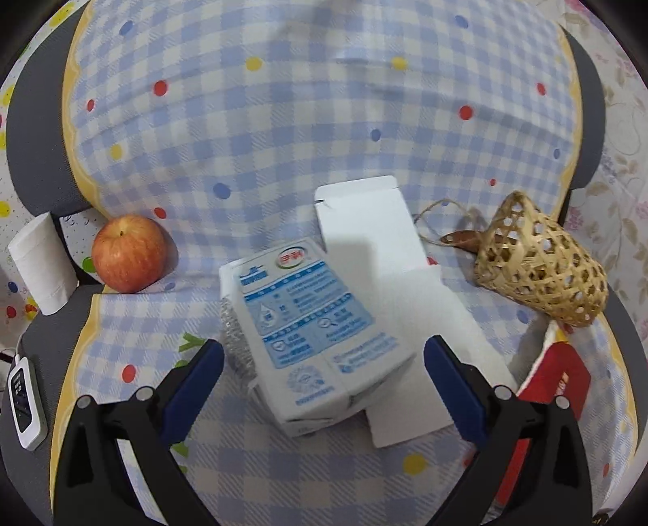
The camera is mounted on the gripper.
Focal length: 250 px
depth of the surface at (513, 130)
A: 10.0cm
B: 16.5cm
B
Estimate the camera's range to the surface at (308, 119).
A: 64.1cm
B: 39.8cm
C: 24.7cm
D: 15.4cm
D
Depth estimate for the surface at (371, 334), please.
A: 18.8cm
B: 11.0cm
B
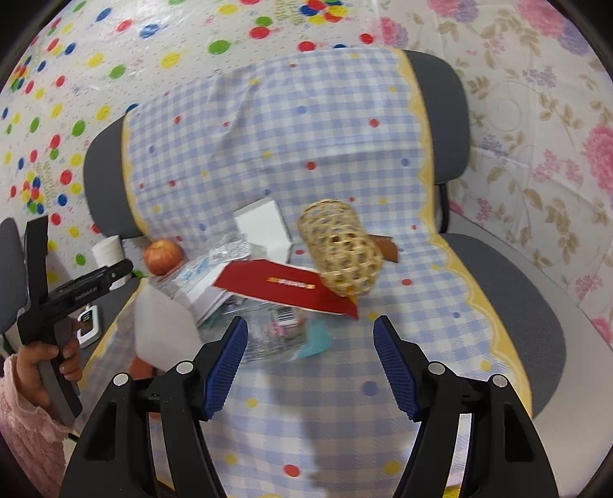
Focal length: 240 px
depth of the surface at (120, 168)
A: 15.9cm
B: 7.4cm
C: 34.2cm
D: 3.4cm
C
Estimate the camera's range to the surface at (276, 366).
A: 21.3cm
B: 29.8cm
A
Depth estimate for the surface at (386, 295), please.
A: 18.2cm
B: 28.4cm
B
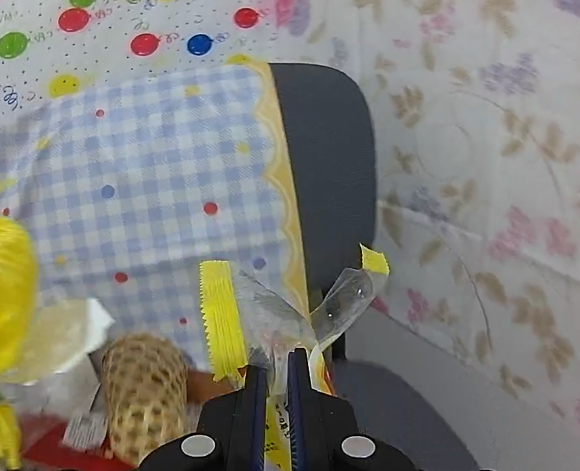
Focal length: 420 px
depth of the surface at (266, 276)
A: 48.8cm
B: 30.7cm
A
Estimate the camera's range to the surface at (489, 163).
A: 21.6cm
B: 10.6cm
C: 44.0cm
C
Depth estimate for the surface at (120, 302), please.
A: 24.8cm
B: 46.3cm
B
